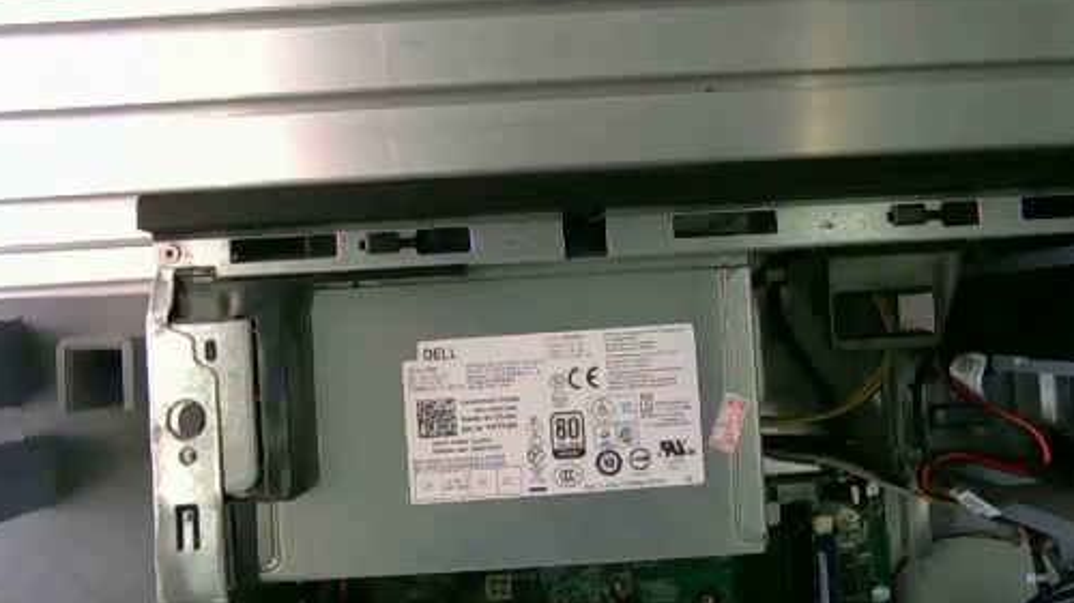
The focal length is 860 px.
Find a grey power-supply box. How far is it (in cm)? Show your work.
Location: (510, 417)
Edges: (316, 430), (754, 405)
Size in pixels = √((754 − 316)² + (430 − 405)²) = 439 px
Actual size ≈ 11.5 cm
Distance = focal length × actual size / size in pixels = 860 × 11.5 / 439 = 22.5 cm
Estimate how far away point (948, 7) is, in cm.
38.8
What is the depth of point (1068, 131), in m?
0.387
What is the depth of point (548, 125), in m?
0.383
